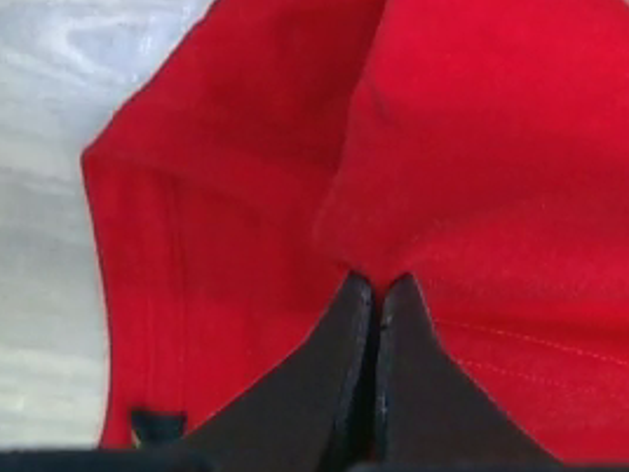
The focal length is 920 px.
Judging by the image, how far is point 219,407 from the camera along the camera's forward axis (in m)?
0.276

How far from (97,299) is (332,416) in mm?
195

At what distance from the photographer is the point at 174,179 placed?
264mm

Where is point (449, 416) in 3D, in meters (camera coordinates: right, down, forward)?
(0.013, 0.017, 0.088)

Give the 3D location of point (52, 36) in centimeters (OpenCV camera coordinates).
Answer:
(-7.3, -5.6, 26.3)

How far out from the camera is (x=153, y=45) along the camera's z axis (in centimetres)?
26.5

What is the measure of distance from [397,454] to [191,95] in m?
0.194

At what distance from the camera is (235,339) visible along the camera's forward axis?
0.890 feet

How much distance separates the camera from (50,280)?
0.895 ft

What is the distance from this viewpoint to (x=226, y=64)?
259mm

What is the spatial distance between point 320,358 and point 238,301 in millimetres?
163

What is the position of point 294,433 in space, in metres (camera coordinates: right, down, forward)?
(-0.002, 0.018, 0.085)

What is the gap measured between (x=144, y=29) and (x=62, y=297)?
0.080m

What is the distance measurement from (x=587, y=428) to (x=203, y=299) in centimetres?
11.8

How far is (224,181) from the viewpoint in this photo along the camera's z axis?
10.21 inches

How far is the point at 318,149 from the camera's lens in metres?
0.256

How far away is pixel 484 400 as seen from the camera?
9.2cm

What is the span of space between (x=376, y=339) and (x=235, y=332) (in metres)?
0.158
